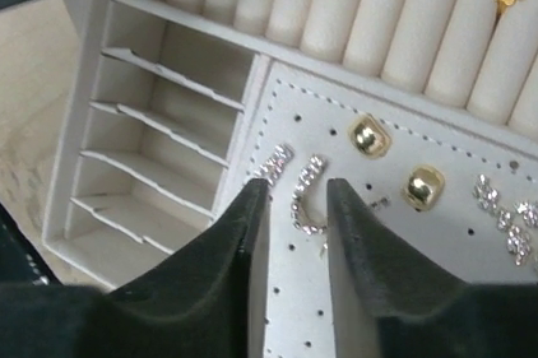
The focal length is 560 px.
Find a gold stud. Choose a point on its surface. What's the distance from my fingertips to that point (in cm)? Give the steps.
Where the fingertips would meet: pixel (297, 187), depth ≈ 15.0 cm
Gold stud: pixel (370, 138), depth ≈ 16.5 cm
Forward = object depth − fingertip depth = 16.5 − 15.0 = 1.5 cm
Right of the fingertips ≈ 2.1 cm
Down from the fingertips ≈ -1.3 cm
Straight-line distance = √(forward² + right² + down²) = √(1.5² + 2.1² + (-1.3)²) = 2.9 cm
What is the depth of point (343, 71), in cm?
16.7
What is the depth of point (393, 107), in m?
0.165
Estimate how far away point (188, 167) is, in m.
0.214
